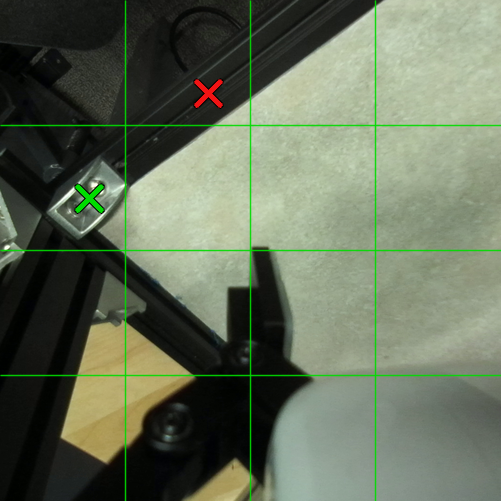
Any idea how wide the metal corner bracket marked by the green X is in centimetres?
Around 2.2 centimeters

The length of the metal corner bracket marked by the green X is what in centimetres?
Around 3.5 centimeters

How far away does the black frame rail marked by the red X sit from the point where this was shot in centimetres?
Around 20.7 centimeters

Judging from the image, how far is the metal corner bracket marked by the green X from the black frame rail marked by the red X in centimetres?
Around 7.1 centimeters

